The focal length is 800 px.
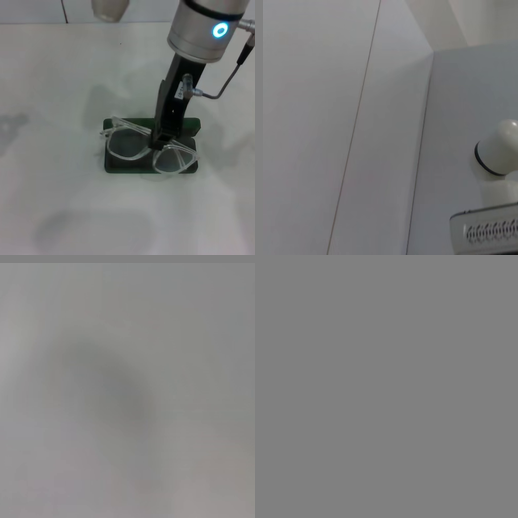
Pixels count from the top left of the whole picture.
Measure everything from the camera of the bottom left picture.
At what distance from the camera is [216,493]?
336 millimetres

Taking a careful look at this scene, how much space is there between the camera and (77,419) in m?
0.35

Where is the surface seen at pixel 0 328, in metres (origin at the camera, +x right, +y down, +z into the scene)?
(-0.059, -0.029, 0.372)

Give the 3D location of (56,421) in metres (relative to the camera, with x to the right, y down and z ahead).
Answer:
(-0.032, 0.014, 0.355)

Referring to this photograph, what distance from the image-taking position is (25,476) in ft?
1.15

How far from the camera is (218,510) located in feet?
1.09

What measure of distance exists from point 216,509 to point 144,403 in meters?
0.06

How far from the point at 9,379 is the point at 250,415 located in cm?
10.9

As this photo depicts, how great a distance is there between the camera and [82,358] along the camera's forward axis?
0.36m

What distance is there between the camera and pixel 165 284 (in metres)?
0.36

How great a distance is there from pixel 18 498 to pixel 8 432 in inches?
1.19

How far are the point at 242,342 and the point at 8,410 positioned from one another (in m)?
0.11

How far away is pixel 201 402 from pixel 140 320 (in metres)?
0.05

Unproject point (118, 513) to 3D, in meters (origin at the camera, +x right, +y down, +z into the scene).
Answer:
(-0.004, 0.052, 0.340)

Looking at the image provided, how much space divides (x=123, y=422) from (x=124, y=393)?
0.52 inches

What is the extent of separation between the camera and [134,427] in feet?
1.14

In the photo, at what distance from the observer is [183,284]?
36.2 centimetres

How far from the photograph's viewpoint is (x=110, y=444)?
13.71 inches
